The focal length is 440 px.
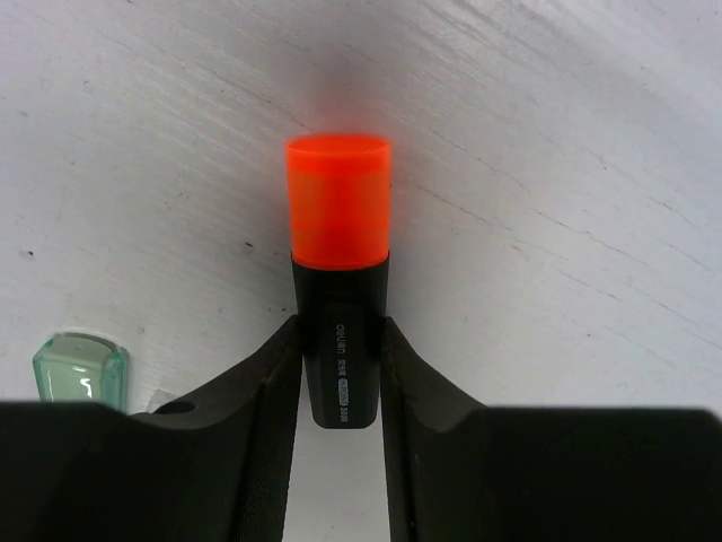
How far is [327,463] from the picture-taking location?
0.191 m

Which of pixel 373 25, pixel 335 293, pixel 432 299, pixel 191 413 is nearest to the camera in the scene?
pixel 191 413

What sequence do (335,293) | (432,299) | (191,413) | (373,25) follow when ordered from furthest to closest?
(432,299), (335,293), (373,25), (191,413)

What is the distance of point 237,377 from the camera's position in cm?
9.3

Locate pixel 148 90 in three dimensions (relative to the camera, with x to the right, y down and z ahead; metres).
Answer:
(-0.053, -0.047, 0.109)

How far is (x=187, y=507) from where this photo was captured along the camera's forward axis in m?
0.054

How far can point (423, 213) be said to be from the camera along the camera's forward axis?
12.7cm

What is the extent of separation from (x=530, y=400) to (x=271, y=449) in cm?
11.9

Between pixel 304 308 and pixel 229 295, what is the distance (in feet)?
0.095

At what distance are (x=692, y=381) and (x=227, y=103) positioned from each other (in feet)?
0.610

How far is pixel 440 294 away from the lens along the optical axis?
143 millimetres

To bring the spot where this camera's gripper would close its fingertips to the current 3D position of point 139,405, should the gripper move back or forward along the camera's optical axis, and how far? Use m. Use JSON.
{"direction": "forward", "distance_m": 0.022}

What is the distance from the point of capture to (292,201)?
4.57 inches

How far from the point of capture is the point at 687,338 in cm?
15.2

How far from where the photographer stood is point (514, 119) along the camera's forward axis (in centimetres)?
11.3

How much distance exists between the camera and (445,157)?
118 millimetres

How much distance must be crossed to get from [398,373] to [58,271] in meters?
0.114

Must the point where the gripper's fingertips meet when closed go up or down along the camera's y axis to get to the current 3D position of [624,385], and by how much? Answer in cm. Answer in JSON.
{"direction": "down", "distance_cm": 2.4}

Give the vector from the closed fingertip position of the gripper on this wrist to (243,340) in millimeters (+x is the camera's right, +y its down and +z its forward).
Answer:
(-35, 5, 4)

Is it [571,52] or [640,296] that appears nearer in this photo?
[571,52]

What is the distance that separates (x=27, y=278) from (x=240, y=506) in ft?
0.394

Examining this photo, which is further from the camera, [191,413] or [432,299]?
[432,299]

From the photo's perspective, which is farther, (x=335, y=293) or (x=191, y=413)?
(x=335, y=293)

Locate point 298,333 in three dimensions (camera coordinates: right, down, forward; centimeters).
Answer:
(-1.8, 1.6, 13.0)

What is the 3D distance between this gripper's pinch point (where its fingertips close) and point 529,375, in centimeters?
7.2

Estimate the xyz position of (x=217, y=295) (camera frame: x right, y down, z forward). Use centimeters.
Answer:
(-4.7, 0.6, 14.3)

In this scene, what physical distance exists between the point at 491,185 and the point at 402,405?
72 millimetres
